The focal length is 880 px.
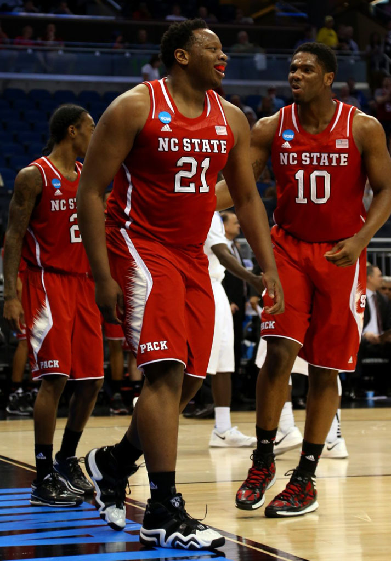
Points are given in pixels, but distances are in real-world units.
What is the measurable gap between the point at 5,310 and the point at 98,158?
127 centimetres

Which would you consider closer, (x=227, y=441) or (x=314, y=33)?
(x=227, y=441)

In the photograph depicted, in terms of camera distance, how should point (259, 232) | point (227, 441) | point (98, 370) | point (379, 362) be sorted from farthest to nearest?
point (379, 362)
point (227, 441)
point (98, 370)
point (259, 232)

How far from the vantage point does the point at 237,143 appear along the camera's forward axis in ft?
11.9

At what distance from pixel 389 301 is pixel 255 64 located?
8595 mm

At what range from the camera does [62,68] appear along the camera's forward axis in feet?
54.1

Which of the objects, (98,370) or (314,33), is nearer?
(98,370)

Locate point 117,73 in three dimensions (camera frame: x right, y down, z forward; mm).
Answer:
(-1499, -3968, 16828)

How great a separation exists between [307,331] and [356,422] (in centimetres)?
393

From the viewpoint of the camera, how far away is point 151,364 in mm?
3264

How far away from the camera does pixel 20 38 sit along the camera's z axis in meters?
17.0

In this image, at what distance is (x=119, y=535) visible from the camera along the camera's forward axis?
3451mm

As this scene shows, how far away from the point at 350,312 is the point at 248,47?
49.1ft

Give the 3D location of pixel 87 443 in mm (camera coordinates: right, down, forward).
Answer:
(-786, 1187, 6406)

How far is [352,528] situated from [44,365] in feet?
5.42

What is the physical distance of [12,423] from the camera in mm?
7891

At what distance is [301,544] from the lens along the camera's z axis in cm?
332

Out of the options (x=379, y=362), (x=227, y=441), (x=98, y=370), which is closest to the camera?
(x=98, y=370)

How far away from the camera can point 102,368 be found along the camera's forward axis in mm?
4465

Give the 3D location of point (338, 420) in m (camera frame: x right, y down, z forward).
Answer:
(0.99, 0.97, 6.09)

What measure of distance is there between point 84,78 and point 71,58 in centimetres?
45

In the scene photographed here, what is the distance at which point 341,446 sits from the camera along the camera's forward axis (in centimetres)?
581

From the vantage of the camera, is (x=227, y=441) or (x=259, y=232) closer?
(x=259, y=232)
